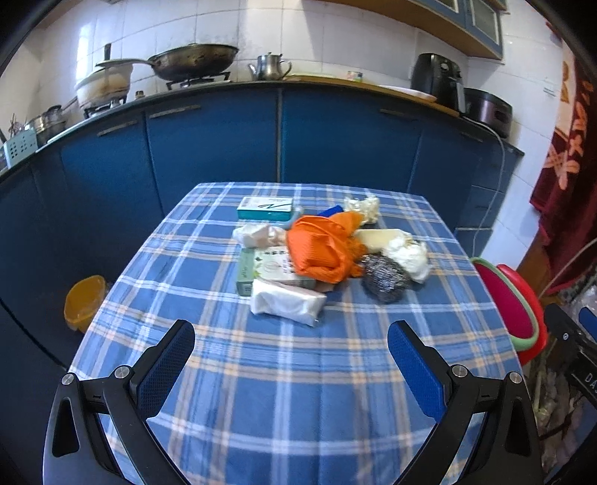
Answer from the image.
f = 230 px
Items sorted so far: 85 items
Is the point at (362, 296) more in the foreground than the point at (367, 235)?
Yes.
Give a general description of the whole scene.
A table with a checked cloth stands in a kitchen, with a pile of cloths, boxes and other items on it. Behind it are dark blue cabinets and a counter holding pans, a metal pot and black appliances, against a white tiled wall. Black gripper fingers reach in from the lower edge.
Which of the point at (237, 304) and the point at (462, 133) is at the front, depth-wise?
The point at (237, 304).
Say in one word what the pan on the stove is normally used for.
Cooking
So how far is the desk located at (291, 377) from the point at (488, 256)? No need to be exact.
1485 mm.
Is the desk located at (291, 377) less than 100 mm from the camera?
No.
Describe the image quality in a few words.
Fairly sharp, with wide-angle distortion.
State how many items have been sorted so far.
So far, 85 items have been sorted.
